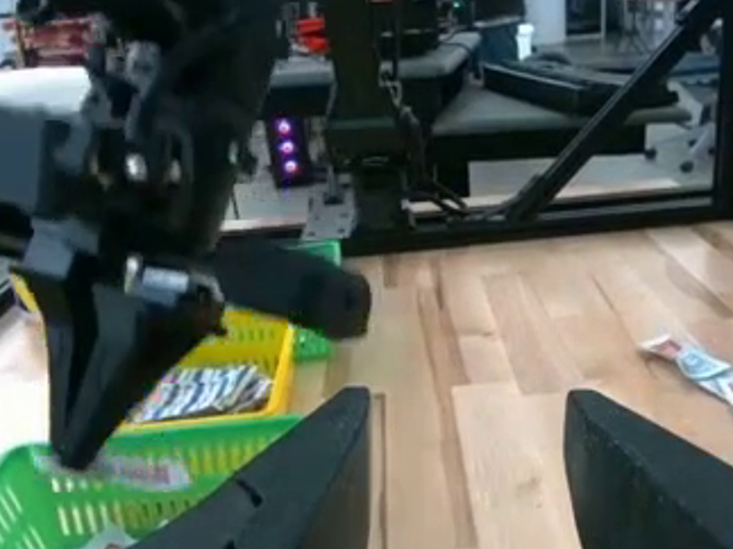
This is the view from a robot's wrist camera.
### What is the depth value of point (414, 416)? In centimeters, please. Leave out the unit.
50.3

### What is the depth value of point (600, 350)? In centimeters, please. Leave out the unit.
55.8

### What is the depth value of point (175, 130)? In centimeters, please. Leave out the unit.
26.7

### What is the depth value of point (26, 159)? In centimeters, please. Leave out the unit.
24.3

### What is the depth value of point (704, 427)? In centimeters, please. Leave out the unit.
45.4

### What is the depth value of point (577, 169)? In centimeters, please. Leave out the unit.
79.4

